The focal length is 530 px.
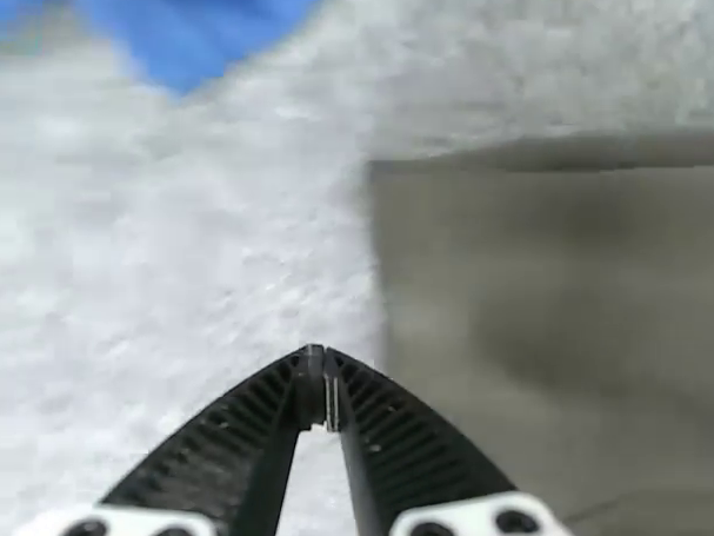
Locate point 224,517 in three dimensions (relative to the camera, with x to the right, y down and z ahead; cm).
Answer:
(-1.9, 3.6, 7.7)

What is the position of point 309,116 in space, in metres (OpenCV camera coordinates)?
(-0.012, -0.038, 0.134)

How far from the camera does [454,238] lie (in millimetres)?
153

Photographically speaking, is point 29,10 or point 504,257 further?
point 504,257

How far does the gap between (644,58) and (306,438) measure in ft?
0.50

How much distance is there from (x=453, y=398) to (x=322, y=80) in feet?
0.37

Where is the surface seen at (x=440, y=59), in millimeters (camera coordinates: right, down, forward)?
(20, -50, 128)

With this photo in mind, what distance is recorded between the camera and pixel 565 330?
0.558 feet

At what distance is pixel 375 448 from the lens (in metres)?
0.09

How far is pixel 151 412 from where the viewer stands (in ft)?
0.60

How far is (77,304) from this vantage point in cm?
16.0

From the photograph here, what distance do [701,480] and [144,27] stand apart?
233 millimetres

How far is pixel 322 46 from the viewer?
0.411 ft

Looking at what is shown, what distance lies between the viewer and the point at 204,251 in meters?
0.15

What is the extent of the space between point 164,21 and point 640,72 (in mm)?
114

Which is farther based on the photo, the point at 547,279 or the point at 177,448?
the point at 547,279

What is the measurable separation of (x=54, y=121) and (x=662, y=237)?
0.17 meters

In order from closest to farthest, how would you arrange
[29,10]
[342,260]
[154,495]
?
[154,495], [29,10], [342,260]

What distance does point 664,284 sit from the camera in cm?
16.3

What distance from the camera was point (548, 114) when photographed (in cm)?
13.6

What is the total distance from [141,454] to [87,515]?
0.428 ft

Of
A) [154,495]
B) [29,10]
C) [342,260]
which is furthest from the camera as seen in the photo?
[342,260]

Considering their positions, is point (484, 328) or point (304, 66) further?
point (484, 328)
